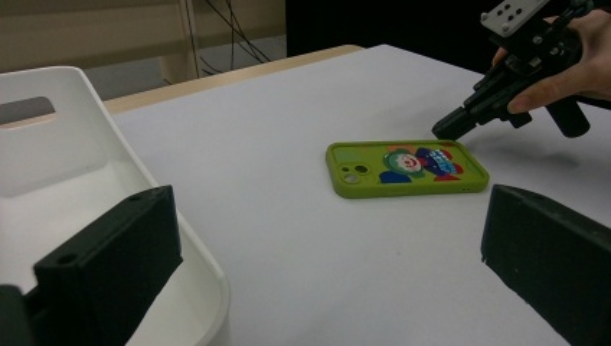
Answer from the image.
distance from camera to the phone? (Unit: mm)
306 millimetres
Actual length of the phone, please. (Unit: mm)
156 millimetres
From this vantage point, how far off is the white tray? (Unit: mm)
286 millimetres
